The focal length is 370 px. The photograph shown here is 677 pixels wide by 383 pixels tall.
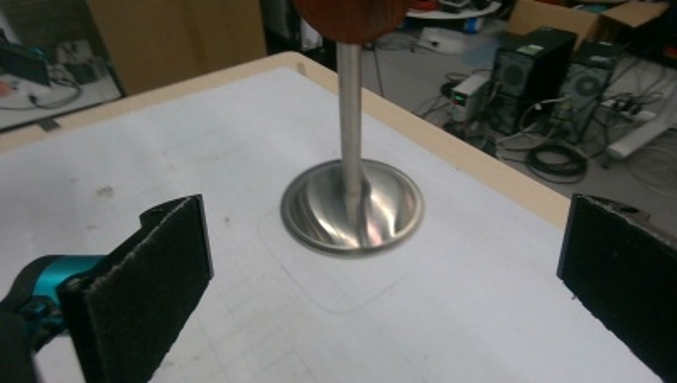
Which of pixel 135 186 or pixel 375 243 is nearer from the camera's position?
pixel 375 243

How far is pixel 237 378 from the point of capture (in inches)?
10.00

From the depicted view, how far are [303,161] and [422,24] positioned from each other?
256.8 centimetres

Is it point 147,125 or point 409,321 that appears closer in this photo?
point 409,321

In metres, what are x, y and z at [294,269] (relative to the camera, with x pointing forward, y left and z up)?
(0.323, 0.038, -0.068)

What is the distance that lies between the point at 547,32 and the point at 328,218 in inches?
65.45

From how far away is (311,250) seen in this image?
1.112 feet

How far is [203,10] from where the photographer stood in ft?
5.63

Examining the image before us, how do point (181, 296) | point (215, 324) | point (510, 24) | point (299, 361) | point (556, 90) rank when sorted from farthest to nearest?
1. point (510, 24)
2. point (556, 90)
3. point (215, 324)
4. point (299, 361)
5. point (181, 296)

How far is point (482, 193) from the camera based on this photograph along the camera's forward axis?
388 millimetres

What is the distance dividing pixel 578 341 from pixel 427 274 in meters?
0.12

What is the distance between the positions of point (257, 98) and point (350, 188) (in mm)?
282

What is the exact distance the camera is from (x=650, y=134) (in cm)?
144.2

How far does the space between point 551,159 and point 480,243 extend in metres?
1.35

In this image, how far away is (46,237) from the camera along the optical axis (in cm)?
36.4

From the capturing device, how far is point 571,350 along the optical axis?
25.9 centimetres

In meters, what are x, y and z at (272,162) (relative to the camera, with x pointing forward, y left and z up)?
(0.444, 0.079, 0.035)

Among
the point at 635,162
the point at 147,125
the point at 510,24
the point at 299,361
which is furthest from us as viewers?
the point at 510,24

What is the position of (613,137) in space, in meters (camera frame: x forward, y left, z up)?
(1.561, -1.195, 0.234)

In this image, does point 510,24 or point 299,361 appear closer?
point 299,361

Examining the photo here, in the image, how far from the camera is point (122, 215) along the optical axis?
38.4cm

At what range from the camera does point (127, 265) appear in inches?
2.43

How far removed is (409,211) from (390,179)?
2.02 inches
